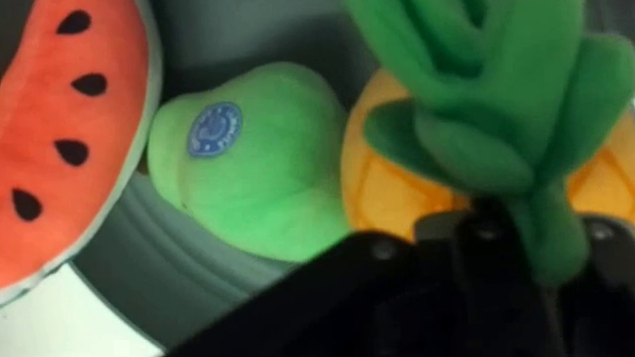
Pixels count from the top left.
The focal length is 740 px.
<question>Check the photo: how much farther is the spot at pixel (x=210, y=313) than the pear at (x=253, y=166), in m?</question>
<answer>About 0.087 m</answer>
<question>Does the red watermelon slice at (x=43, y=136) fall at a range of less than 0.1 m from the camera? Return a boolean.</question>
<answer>False</answer>
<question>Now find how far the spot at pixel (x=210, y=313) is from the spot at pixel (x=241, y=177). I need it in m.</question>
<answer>About 0.103 m</answer>
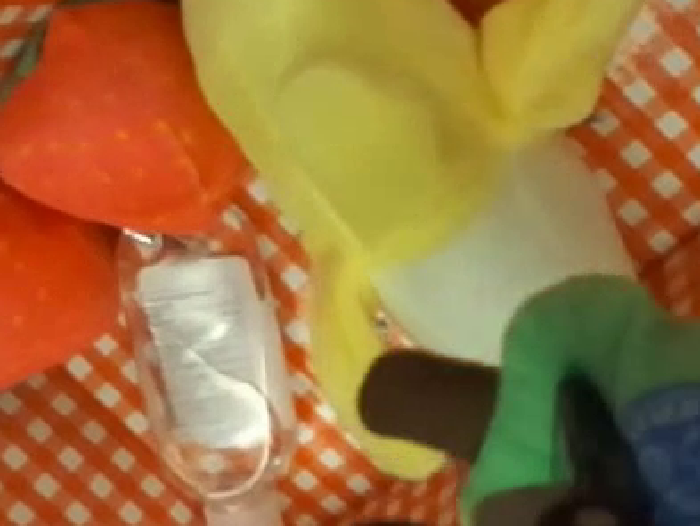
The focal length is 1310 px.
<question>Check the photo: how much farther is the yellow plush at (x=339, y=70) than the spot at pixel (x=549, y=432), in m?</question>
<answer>About 0.068 m</answer>
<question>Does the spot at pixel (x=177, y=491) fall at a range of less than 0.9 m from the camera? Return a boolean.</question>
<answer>True</answer>
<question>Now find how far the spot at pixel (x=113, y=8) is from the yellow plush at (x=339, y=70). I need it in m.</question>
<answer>About 0.072 m</answer>
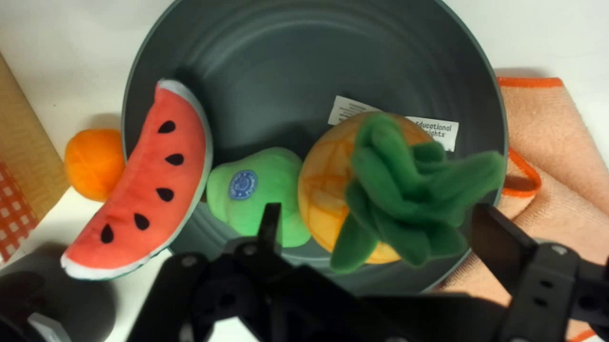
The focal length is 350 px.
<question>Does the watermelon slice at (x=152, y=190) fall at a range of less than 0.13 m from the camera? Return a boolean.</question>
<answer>False</answer>
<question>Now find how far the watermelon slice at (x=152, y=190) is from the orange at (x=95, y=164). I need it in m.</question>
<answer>About 0.060 m</answer>
